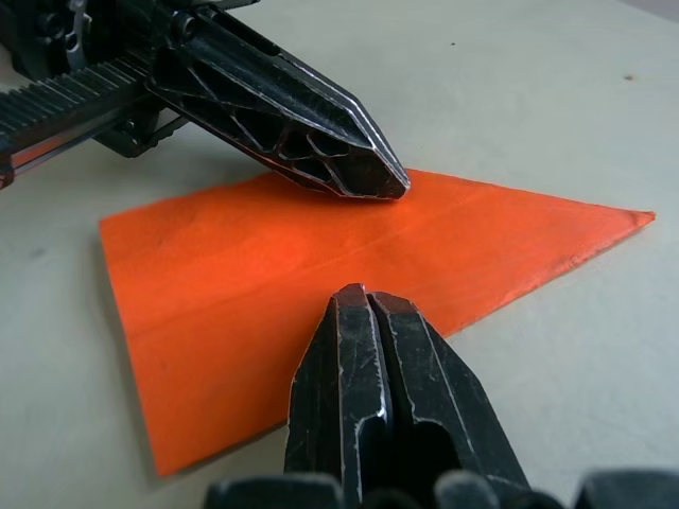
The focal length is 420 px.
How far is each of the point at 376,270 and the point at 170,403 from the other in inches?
2.36

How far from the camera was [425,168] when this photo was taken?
141mm

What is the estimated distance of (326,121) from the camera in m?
0.11

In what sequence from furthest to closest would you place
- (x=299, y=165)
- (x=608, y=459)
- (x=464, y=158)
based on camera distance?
(x=464, y=158) → (x=299, y=165) → (x=608, y=459)

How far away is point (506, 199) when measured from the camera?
0.13 metres

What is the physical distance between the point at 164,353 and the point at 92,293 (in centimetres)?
3.8

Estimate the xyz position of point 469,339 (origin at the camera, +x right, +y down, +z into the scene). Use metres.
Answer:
(0.032, 0.022, 0.104)

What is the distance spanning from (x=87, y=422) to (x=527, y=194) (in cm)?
13.4

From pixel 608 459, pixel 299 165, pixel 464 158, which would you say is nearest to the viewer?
pixel 608 459

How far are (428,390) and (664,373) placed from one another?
7.4cm

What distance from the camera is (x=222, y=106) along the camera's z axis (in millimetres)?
106

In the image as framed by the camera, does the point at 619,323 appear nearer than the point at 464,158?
Yes

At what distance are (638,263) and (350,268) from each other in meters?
0.08

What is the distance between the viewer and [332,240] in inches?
4.73

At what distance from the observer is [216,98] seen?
105 millimetres

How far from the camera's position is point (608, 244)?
4.69 inches

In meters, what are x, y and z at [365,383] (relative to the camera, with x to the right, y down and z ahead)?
(0.004, 0.020, 0.063)

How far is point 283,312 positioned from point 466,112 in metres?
0.11

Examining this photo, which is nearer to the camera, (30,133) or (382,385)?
(382,385)

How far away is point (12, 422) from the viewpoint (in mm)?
92

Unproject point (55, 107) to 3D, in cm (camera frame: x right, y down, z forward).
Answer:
(-6.6, -3.3, 9.5)

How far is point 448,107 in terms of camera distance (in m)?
0.17

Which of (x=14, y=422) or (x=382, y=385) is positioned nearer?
(x=382, y=385)
